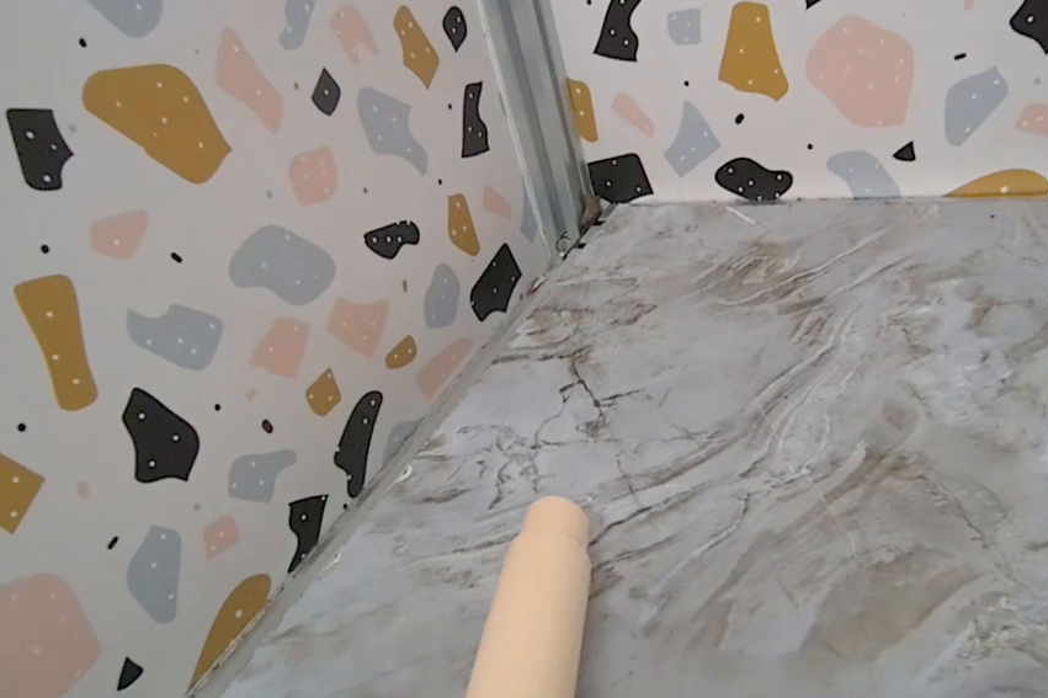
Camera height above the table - 22.4 centimetres
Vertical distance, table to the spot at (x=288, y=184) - 10.7 centimetres
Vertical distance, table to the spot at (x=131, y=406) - 7.1 centimetres
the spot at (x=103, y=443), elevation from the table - 6.7 centimetres
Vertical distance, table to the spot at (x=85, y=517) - 4.8 centimetres
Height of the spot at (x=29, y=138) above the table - 17.4 centimetres
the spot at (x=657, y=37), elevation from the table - 8.9 centimetres
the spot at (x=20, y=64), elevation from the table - 19.6 centimetres
